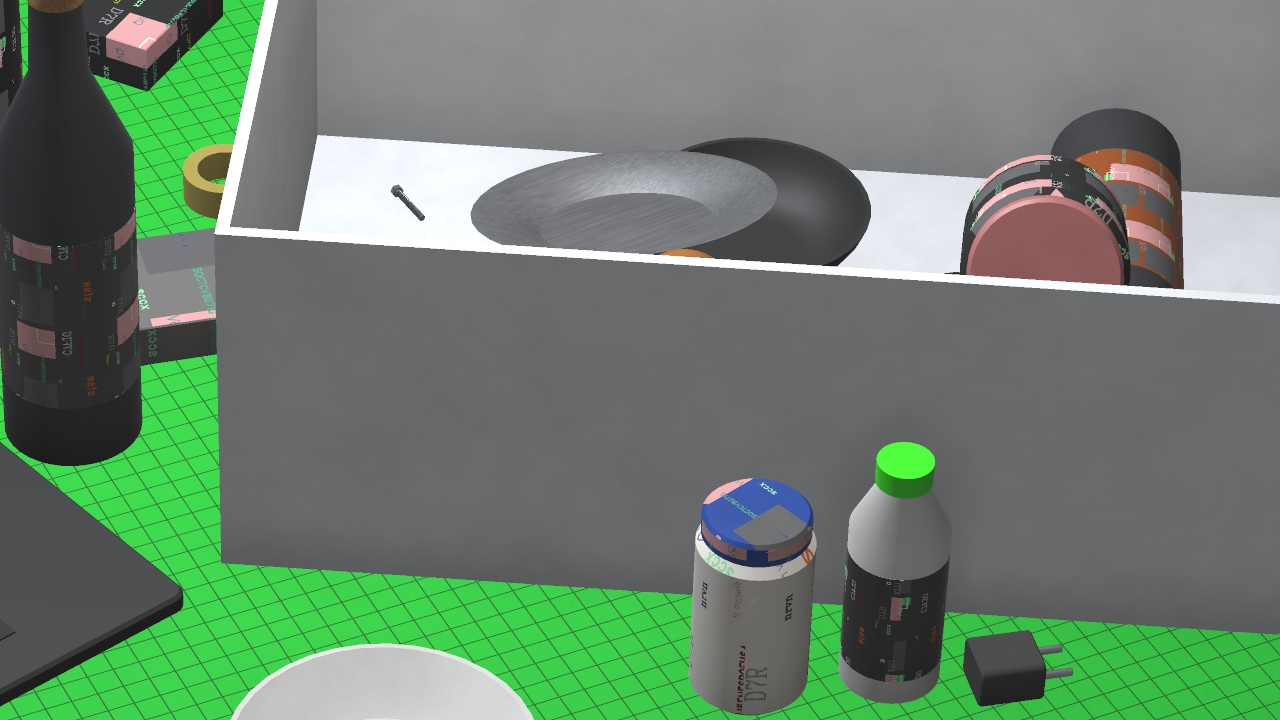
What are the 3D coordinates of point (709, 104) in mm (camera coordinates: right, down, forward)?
(41, -150, 3137)

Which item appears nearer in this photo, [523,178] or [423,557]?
[423,557]

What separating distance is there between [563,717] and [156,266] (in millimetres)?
418

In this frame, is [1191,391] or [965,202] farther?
[965,202]

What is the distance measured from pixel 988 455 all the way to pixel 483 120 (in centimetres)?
50.1

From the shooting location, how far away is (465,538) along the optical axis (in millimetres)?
2840

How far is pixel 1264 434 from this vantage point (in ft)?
9.06

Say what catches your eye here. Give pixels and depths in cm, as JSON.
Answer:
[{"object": "jar", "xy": [752, 597], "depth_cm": 272.2}, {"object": "bolt", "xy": [406, 201], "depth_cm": 311.3}]

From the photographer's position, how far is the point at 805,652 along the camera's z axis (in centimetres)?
276.9

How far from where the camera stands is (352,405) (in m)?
2.79

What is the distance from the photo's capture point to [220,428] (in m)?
2.81

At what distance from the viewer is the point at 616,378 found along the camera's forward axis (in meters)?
2.77

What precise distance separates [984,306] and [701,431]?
169mm

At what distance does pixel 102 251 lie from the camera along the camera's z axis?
284.1cm

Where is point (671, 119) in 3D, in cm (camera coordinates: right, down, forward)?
(1.9, -14.2, 314.6)

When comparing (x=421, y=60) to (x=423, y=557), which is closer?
(x=423, y=557)

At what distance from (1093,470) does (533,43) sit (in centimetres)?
51.1

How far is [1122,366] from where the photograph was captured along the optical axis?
274.0cm
